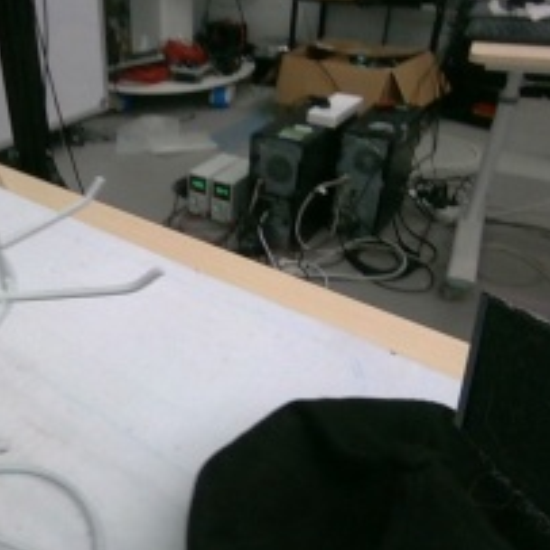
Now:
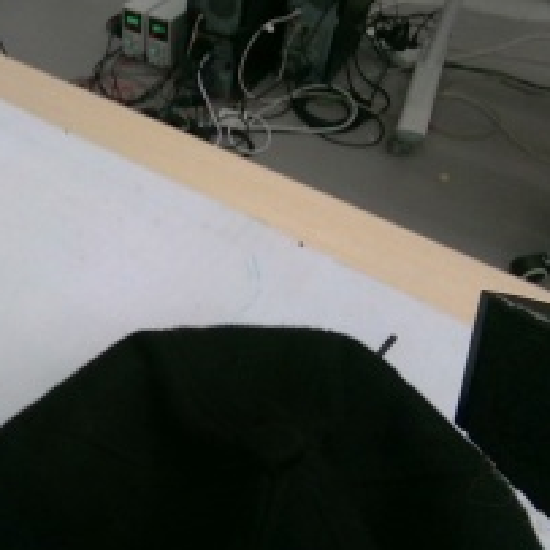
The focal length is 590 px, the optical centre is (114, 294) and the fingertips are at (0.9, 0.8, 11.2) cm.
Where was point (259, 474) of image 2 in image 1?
[403, 472]
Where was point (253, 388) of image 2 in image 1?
[384, 433]
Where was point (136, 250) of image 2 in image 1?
[267, 356]
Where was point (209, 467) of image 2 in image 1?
[365, 476]
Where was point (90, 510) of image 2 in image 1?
[285, 505]
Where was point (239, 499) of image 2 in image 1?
[391, 490]
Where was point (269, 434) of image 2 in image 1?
[405, 452]
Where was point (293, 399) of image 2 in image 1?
[414, 440]
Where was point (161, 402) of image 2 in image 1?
[321, 441]
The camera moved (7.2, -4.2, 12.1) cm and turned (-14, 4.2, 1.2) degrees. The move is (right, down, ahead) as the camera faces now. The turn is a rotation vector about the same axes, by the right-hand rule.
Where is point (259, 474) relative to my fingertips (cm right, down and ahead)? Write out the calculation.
Same point in image 1: (403, 472)
Lens distortion: small
Corrected for the turn = (403, 472) rotated by (14, -4.2, -1.2) degrees = (343, 314)
Shift in y = 314 - 474 = -160 px
Pixels from centre = 314 - 294 = 20 px
Depth = (focal length * move down - pixels from centre * move ahead) / shift = (590 * (-4.2) - 20 * 12.1) / (-160) = (-2478 - 242) / (-160) = -2720 / (-160) = 17.0 cm
Right of the camera = (x - centre x) * depth / focal length = (259 - 114) * 17.0 / 590 = 4.2 cm
Down from the camera = (y - centre y) * depth / focal length = (474 - 294) * 17.0 / 590 = 5.2 cm
Offset = (right, down, depth) - fingertips = (4.2, 5.2, 17.0) - (0.9, 0.8, 11.2) = (3.3, 4.4, 5.8) cm
If I closed now, would that point be between the fingertips? no
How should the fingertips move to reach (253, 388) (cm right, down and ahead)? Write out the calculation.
Same point in image 1: (384, 433)
Lens distortion: small
Corrected for the turn = (384, 433) rotated by (14, -4.2, -1.2) degrees = (328, 280)
Shift in y = 280 - 388 = -108 px
Pixels from centre = 280 - 294 = -14 px
Depth = (focal length * move down - pixels from centre * move ahead) / shift = (590 * (-4.2) - (-14) * 12.1) / (-108) = (-2478 - (-169.4)) / (-108) = -2308.6 / (-108) = 21.4 cm
Right of the camera = (x - centre x) * depth / focal length = (253 - 114) * 21.4 / 590 = 5.0 cm
Down from the camera = (y - centre y) * depth / focal length = (388 - 294) * 21.4 / 590 = 3.4 cm
Offset = (right, down, depth) - fingertips = (5.0, 3.4, 21.4) - (0.9, 0.8, 11.2) = (4.1, 2.6, 10.2) cm
If I closed now, would that point be between the fingertips? no
